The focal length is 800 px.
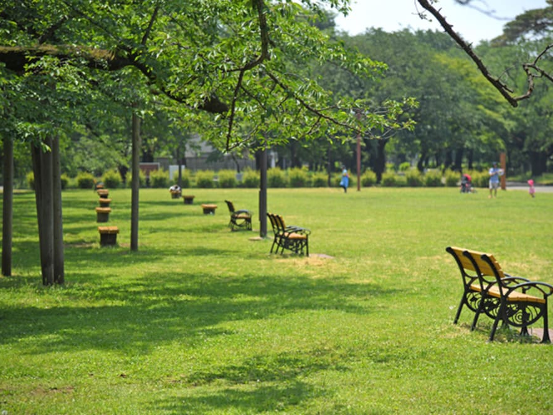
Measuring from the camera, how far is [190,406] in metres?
6.71

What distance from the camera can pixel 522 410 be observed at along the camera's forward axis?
648 centimetres

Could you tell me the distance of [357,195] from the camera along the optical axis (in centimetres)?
5327

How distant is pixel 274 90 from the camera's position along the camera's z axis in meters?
9.63

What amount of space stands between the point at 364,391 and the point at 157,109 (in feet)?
53.6

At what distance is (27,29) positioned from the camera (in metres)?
13.7

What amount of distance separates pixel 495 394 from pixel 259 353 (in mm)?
2842

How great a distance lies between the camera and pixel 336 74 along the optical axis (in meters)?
76.0

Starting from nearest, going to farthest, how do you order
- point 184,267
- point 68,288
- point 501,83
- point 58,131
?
point 501,83
point 58,131
point 68,288
point 184,267

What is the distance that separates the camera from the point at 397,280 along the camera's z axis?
1505 cm

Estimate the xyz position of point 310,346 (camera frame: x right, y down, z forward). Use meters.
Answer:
(0.40, 1.61, 9.28)

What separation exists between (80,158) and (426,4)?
190 feet

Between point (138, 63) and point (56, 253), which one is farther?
point (56, 253)

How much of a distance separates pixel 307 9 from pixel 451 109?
63.0 metres

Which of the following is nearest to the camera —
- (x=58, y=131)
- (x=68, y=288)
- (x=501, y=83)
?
(x=501, y=83)

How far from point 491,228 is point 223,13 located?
1555 cm

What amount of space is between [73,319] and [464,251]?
539 centimetres

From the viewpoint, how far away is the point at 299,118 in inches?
382

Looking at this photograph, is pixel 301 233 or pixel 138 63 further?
pixel 301 233

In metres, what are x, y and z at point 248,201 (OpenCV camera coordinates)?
(-1.55, -0.33, 44.69)

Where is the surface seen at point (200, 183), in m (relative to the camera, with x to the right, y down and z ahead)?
(-6.66, -2.09, 69.80)

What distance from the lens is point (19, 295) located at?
42.8ft
